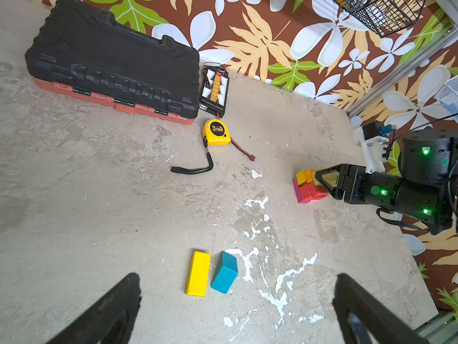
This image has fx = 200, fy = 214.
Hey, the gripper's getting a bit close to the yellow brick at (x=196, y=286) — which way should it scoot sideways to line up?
left

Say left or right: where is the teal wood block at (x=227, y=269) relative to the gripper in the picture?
left

